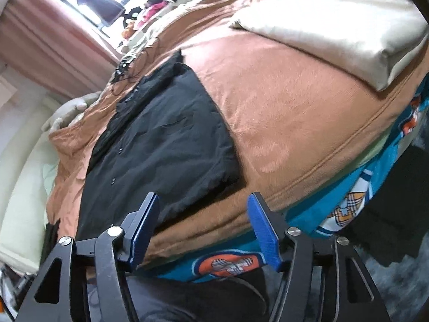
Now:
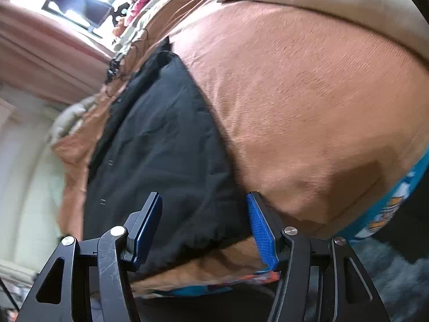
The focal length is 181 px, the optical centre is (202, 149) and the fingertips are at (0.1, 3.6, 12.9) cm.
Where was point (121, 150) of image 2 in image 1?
[135, 138]
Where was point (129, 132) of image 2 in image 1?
[143, 124]
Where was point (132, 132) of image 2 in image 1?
[147, 125]
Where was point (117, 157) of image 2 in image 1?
[130, 144]
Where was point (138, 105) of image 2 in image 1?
[153, 104]
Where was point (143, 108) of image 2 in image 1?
[159, 106]
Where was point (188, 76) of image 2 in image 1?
[201, 87]
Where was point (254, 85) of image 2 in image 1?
[251, 99]
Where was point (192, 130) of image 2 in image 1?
[206, 124]
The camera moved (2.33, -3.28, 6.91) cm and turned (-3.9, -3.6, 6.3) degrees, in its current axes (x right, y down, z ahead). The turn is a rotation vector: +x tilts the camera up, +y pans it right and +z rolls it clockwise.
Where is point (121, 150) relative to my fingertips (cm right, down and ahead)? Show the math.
Same point in image 1: (135, 138)
Lens distortion: too large to triangulate
Depth by eye: about 29.9 cm
Right of the camera: about -14.4 cm
Down from the camera: about 0.2 cm
From the fingertips = (right, down, depth) - fingertips = (-14.4, 0.2, 29.9) - (0.1, 3.6, 12.9) = (-14.5, -3.4, 17.0) cm
Would the fingertips close on that exact spot? no
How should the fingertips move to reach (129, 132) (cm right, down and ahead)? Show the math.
Same point in image 1: (143, 124)
Lens distortion: too large to triangulate
Depth by eye: about 29.2 cm
Right of the camera: about -12.5 cm
Down from the camera: about -3.0 cm
From the fingertips = (right, down, depth) - fingertips = (-12.5, -3.0, 29.2) - (0.1, 3.6, 12.9) = (-12.6, -6.6, 16.3) cm
Would the fingertips close on that exact spot? no
